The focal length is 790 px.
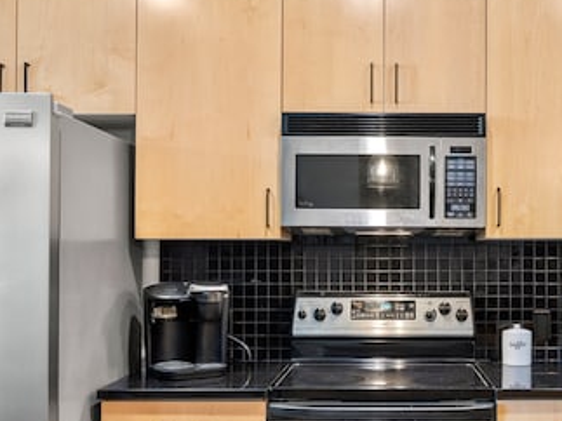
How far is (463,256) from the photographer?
3.06m

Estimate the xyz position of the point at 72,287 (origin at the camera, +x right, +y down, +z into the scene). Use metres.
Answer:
(-0.61, 0.23, 2.33)

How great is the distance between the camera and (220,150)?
2.80 metres

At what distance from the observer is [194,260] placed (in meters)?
3.11

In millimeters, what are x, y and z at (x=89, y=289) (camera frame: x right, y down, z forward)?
(-594, 248, 2473)

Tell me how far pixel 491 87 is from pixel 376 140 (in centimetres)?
44

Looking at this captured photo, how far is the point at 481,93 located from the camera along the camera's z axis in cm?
276

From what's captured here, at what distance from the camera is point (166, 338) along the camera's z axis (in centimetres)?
280

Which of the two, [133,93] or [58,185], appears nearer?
[58,185]

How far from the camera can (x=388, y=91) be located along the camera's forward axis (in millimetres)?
2791

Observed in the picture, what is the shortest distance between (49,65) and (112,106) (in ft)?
0.87

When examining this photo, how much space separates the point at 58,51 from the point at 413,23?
4.08 ft

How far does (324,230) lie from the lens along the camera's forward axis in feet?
9.50

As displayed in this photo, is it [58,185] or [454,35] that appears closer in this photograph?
[58,185]

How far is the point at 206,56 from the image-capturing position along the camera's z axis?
282cm

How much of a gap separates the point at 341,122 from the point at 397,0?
463mm

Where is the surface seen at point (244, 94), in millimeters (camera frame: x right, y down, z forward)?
(-126, -402, 2808)

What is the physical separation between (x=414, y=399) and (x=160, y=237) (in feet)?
3.40

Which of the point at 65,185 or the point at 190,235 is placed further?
the point at 190,235

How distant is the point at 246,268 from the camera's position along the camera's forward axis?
122 inches

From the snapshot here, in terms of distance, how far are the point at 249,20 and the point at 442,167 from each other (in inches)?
33.4
